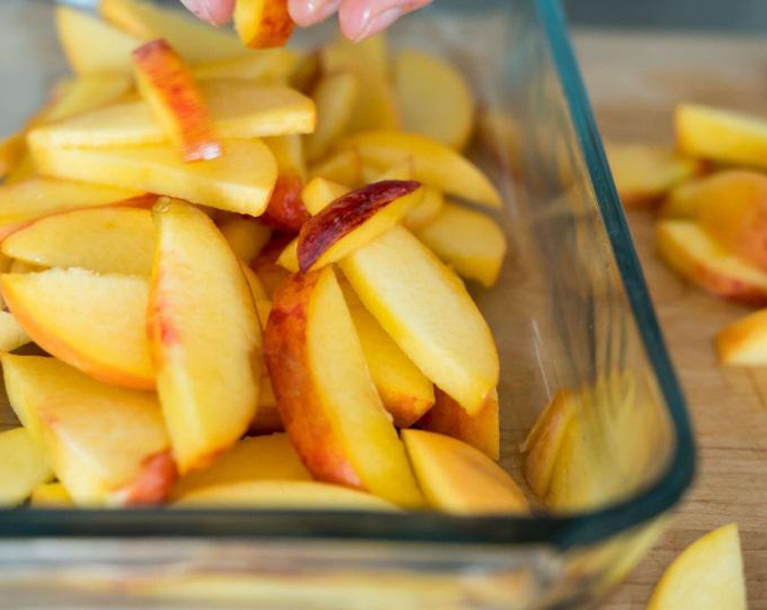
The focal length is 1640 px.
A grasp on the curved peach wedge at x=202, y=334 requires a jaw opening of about 0.9 inches.
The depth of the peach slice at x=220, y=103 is 14.9 inches.
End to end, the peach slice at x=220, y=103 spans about 2.6 inches.
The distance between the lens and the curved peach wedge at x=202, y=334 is 12.6 inches.
